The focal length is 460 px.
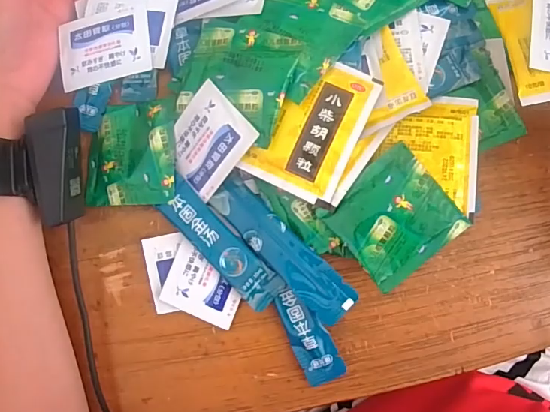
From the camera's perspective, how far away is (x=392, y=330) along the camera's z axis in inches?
11.40

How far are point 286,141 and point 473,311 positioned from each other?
17.1 centimetres

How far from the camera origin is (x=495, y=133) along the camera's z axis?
0.890 feet

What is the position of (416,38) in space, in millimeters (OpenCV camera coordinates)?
(87, -110, 274)

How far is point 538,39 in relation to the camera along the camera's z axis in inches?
9.01

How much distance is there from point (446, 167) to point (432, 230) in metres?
0.040

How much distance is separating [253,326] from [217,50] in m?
0.175

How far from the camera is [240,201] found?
285mm

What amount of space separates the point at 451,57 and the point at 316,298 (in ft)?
0.581

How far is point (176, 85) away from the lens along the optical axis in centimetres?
29.2

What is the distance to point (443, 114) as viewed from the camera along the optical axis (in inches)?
10.79

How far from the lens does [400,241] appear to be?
0.266 metres

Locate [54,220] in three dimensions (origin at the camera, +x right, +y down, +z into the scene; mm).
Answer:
(-139, 7, 263)

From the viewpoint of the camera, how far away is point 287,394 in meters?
0.291

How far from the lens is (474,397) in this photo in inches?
15.42

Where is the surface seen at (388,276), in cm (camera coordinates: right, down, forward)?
(6.7, 4.2, 26.8)

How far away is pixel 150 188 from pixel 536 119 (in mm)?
275

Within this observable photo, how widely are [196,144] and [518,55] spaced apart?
20.4 cm
